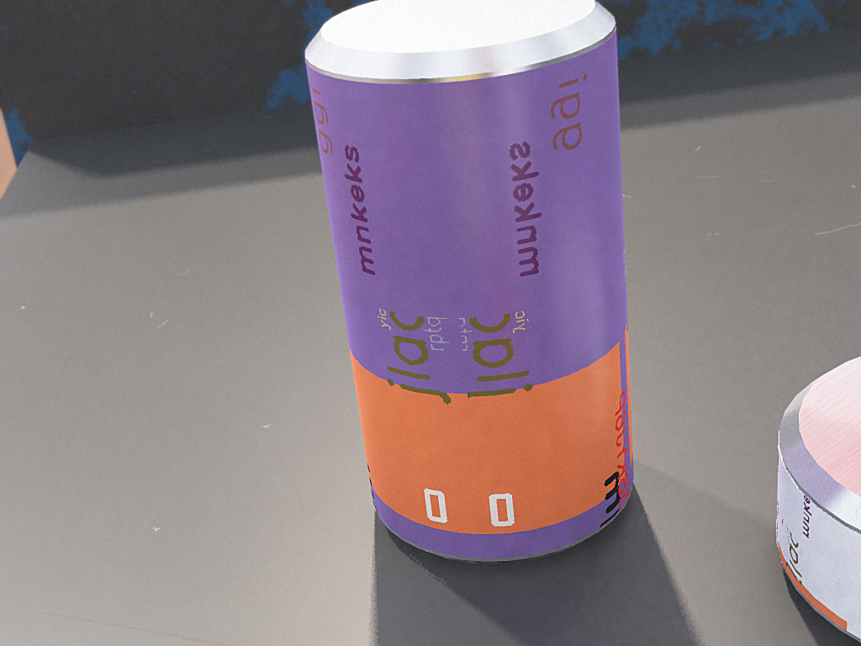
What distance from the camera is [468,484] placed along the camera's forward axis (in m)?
0.276

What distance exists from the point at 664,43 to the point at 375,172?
1.482ft

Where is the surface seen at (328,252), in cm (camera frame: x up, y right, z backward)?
(2.7, -3.9, -46.9)

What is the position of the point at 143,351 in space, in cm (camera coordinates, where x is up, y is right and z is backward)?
(-0.9, -9.5, -41.1)

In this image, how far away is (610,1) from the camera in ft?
2.132

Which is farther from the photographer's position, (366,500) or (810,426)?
(366,500)

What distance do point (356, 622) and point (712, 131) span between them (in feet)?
1.111

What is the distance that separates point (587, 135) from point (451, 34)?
0.111 ft

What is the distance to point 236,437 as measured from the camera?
355 mm

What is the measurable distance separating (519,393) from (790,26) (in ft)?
1.548

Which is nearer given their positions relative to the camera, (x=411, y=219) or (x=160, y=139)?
(x=411, y=219)

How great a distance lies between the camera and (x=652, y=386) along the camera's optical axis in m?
0.356

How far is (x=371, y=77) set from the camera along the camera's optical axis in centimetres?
23.9

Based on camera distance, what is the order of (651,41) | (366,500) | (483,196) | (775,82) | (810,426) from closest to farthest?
(483,196)
(810,426)
(366,500)
(775,82)
(651,41)

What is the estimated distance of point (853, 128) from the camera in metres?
0.530

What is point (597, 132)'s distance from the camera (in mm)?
252

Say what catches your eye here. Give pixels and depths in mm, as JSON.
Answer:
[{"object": "can", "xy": [481, 266], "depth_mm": 252}]

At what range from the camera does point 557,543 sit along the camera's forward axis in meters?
0.285
